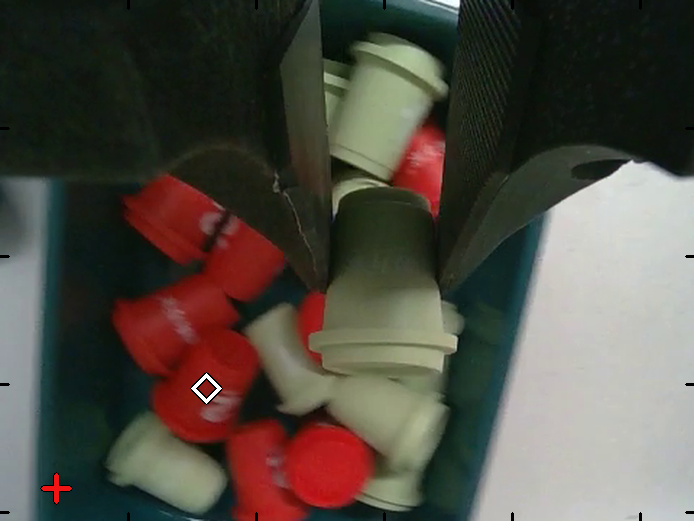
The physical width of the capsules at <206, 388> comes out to 3.0 cm.
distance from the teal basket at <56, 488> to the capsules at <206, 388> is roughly 6.4 cm
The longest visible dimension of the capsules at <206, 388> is 4.8 cm.
